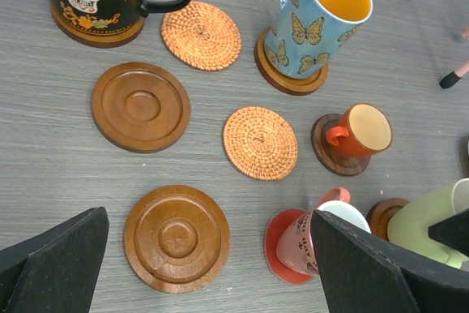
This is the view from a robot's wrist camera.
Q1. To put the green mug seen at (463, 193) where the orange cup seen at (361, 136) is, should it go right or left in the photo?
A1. Left.

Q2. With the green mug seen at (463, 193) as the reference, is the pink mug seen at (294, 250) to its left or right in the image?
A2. Left.

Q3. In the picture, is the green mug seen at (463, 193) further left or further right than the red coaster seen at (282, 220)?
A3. Right.

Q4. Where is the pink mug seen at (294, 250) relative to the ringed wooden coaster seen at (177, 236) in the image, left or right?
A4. Right.

